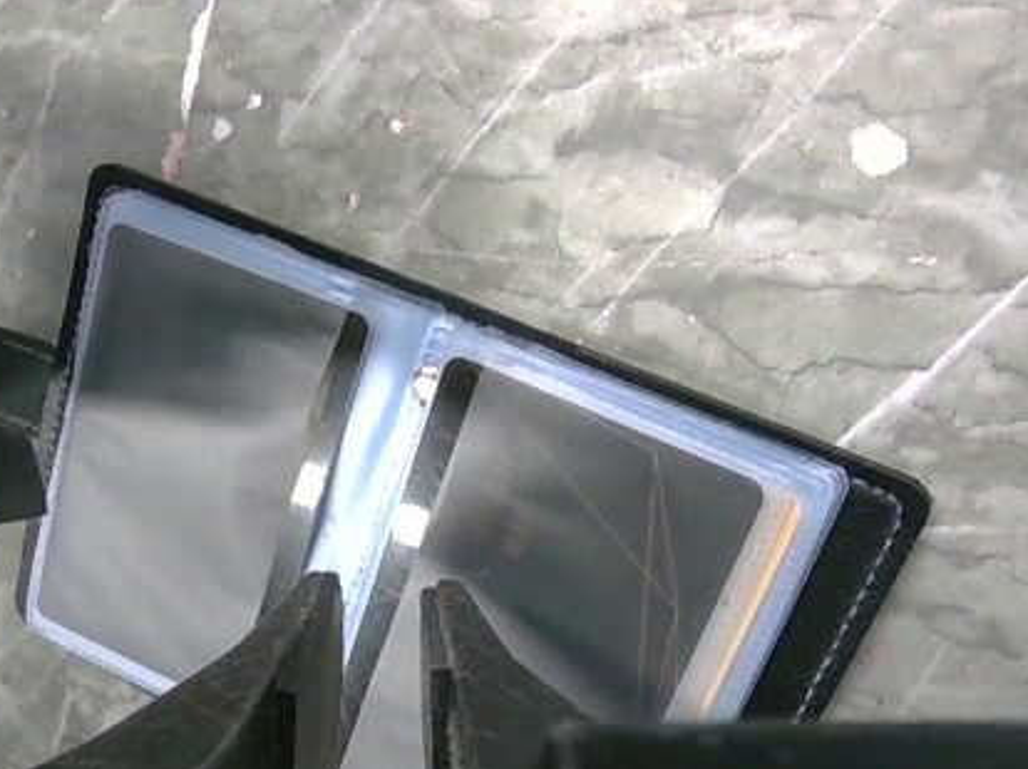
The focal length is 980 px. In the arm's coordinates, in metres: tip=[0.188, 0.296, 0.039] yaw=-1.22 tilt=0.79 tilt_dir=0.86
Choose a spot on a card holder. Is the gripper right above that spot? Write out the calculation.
Card holder: pixel (276, 410)
Where the gripper would land: (458, 551)
Offset right in the image ≈ -0.037 m
Offset up in the image ≈ 0.022 m
Image right, in the arm's axes = (cos(yaw), sin(yaw)) = (cos(-1.22), sin(-1.22)) = (0.344, -0.939)
Image up, in the arm's axes = (-sin(yaw), cos(yaw)) = (0.939, 0.344)
Move = offset right × image right + offset up × image up = -0.037 × (0.344, -0.939) + 0.022 × (0.939, 0.344) = (0.008, 0.042) m
New position = tip + move = (0.188, 0.296) + (0.008, 0.042) = (0.196, 0.338) m
Distance to move = √(0.008² + 0.042²) = 0.043 m
Lined up (within 0.02 m)? 0.043 ≥ 0.02, so no
